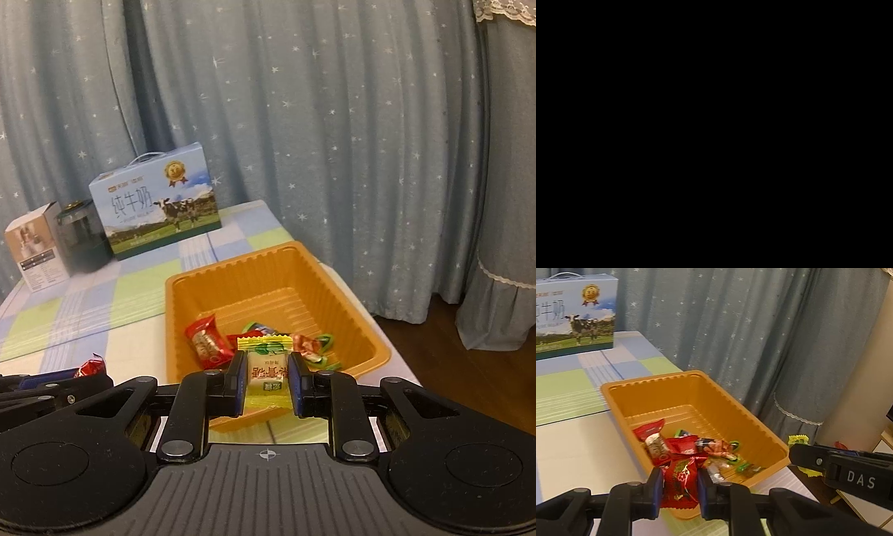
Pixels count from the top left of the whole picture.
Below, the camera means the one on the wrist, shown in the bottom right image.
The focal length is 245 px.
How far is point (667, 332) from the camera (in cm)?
96.8
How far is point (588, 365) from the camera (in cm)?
56.8
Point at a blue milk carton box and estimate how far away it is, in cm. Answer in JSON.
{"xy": [565, 318], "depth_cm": 53.8}
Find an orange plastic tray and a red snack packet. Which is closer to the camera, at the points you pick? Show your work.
Orange plastic tray: pixel (753, 423), depth ~ 39.5 cm
Red snack packet: pixel (680, 485), depth ~ 13.4 cm
Comparison: 13.4 < 39.5
Answer: red snack packet
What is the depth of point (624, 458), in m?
0.370
